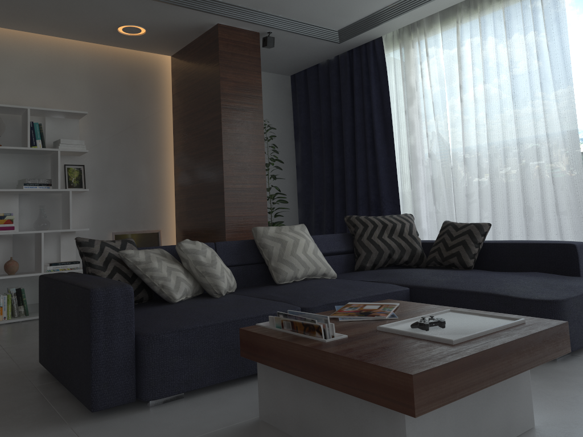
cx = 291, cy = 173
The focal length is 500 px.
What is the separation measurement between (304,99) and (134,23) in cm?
232

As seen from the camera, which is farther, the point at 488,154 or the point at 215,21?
the point at 215,21

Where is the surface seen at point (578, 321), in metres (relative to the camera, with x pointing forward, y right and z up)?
(2.45, 1.40, -0.72)

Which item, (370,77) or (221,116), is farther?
(370,77)

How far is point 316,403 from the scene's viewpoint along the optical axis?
160 cm

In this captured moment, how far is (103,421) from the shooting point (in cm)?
190

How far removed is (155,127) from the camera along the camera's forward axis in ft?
17.6

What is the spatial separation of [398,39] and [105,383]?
4.26 m

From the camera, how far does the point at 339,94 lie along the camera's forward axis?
5713 mm

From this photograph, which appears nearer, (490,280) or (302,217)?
(490,280)

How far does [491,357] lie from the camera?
140 cm

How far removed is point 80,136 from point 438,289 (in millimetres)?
3665

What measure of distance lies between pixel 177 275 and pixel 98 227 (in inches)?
99.3

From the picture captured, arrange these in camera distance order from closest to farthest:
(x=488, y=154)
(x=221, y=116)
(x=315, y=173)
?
(x=488, y=154)
(x=221, y=116)
(x=315, y=173)

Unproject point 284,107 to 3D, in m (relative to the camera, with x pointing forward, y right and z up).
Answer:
(6.28, -0.09, 0.83)

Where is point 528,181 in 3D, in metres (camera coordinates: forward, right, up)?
(3.98, 1.88, -0.06)

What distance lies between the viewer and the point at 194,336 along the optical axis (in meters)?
2.13

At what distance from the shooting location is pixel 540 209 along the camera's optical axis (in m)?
3.95

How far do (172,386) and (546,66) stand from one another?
11.6ft

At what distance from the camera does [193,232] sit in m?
4.91

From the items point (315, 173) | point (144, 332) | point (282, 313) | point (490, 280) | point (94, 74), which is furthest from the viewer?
point (315, 173)

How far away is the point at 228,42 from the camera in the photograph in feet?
15.2

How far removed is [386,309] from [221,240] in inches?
105
